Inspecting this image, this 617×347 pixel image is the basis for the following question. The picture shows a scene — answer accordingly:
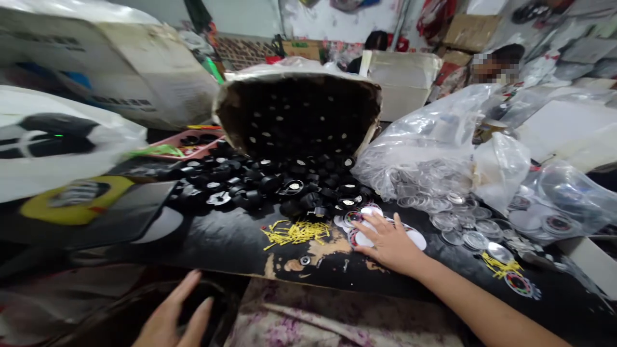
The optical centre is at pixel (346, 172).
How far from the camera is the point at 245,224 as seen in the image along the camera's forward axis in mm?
341

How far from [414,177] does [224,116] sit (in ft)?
1.754

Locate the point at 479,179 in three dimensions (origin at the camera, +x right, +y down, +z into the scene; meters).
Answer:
(0.359, 0.024, 0.421)

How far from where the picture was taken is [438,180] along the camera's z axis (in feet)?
1.446

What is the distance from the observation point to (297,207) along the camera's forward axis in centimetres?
33.4

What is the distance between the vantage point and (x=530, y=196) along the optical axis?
0.386m

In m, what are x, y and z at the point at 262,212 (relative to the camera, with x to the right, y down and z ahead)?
(-0.202, 0.126, 0.367)

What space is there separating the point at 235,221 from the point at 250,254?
0.104 meters

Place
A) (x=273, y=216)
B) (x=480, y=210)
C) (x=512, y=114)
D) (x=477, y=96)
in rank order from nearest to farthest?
(x=477, y=96) → (x=273, y=216) → (x=480, y=210) → (x=512, y=114)

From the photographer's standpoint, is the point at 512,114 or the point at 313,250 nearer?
the point at 313,250

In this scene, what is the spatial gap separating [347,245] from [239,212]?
26.6cm

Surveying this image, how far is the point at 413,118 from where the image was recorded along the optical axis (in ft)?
1.098

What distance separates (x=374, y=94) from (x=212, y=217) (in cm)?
53.0

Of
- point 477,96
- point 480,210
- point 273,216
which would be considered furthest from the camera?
point 480,210

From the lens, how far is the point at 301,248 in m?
0.310

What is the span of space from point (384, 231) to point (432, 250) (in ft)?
0.395

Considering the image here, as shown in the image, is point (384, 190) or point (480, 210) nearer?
point (384, 190)

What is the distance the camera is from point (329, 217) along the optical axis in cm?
36.4

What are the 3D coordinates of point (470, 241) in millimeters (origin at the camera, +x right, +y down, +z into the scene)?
(280, 210, 354)

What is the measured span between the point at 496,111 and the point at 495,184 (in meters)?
1.057

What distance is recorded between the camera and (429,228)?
15.17 inches

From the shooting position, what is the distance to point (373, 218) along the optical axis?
0.353 meters
